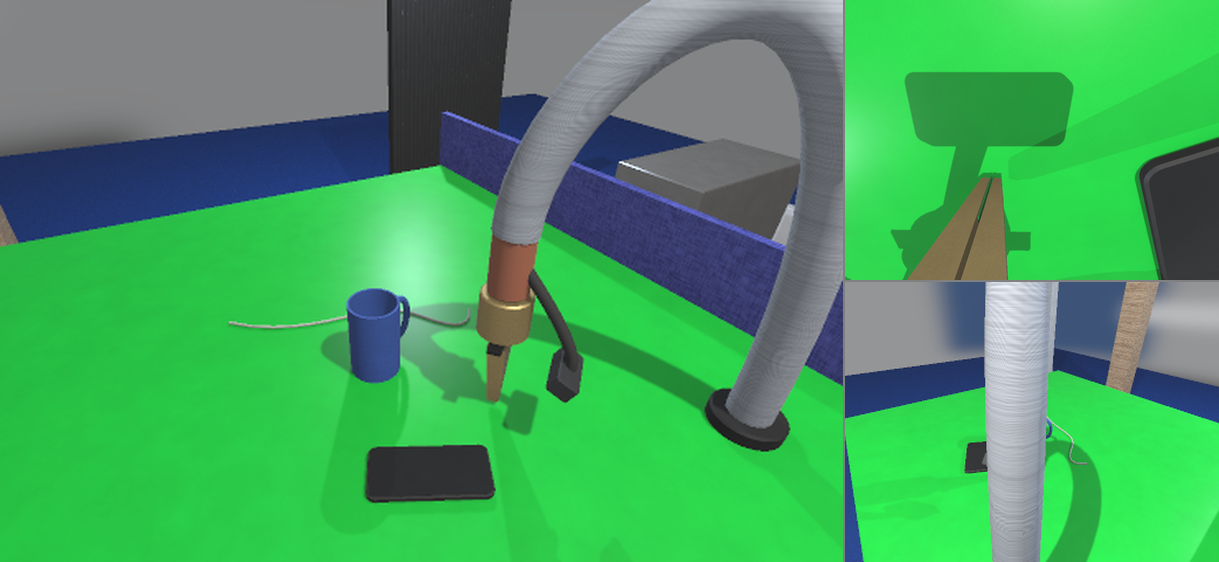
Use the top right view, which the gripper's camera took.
Guess how far the phone at pixel [1185, 211] is from the lens. Report lengths in cm. A rough figure will do.
Answer:
11 centimetres
Estimate the camera's range to point [913, 57]. Report lengths in cm. A rough figure will do.
Answer:
8 centimetres
How far is point [1177, 104] from the phone at pixel [1185, 211]? Report lengths in cm. A rough figure will do.
Answer:
6 centimetres
